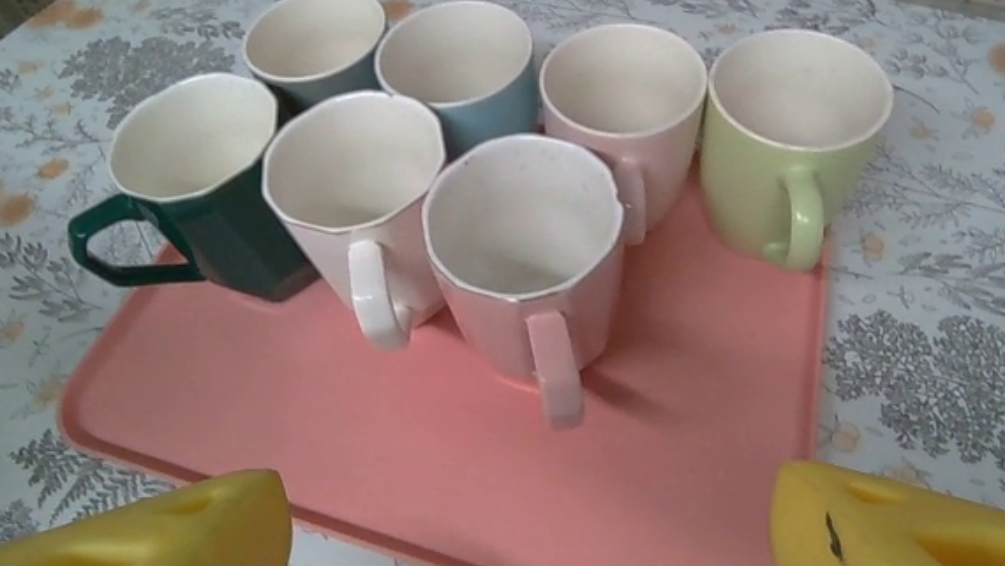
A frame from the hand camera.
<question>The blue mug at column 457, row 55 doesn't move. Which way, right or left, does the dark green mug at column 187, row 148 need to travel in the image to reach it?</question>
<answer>Right</answer>
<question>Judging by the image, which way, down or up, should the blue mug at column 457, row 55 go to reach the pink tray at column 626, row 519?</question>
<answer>Down</answer>
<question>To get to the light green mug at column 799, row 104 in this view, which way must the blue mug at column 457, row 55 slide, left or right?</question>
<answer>Right</answer>
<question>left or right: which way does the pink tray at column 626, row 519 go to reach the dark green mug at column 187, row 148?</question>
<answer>Left</answer>
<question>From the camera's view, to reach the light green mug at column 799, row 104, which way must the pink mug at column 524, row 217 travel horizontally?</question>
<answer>Right</answer>
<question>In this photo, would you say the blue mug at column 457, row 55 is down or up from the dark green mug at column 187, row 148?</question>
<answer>Up</answer>
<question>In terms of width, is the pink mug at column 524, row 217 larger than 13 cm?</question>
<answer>No</answer>
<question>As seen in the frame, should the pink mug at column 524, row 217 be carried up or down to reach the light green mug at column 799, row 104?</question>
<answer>Up</answer>
